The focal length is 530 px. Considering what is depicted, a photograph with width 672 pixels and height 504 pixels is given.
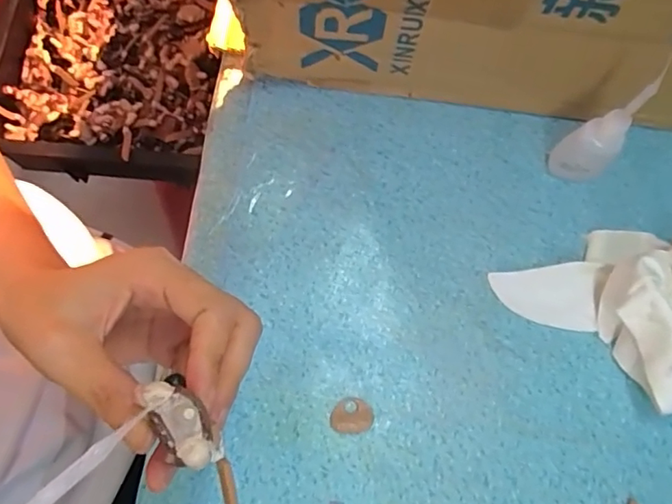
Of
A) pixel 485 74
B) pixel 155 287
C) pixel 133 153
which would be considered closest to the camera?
pixel 155 287

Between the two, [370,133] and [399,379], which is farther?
[370,133]

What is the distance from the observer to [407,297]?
1.091 feet

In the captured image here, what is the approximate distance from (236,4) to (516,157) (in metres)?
0.207

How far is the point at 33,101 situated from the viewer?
62.1 cm

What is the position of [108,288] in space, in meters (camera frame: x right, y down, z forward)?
(-0.091, 0.015, 0.217)

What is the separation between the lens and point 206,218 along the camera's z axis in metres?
0.343

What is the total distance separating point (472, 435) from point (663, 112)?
0.252 m

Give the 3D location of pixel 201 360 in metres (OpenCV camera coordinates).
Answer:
(-0.051, 0.041, 0.203)

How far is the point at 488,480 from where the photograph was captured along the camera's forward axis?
0.305 meters

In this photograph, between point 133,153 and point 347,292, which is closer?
point 347,292

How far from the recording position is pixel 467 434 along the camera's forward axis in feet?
1.023

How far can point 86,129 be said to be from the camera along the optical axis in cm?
61.4

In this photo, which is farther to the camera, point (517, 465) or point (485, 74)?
point (485, 74)

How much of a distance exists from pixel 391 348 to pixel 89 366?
175mm

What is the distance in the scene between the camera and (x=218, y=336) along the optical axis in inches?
8.16

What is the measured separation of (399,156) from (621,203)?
0.155 meters

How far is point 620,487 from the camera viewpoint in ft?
1.000

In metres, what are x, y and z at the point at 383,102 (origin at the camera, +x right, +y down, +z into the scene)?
(0.034, -0.105, 0.376)

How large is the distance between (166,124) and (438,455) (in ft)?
1.584

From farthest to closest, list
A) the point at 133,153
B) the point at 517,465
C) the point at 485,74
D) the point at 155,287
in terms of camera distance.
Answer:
1. the point at 133,153
2. the point at 485,74
3. the point at 517,465
4. the point at 155,287

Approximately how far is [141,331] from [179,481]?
104 millimetres

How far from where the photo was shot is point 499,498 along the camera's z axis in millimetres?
302
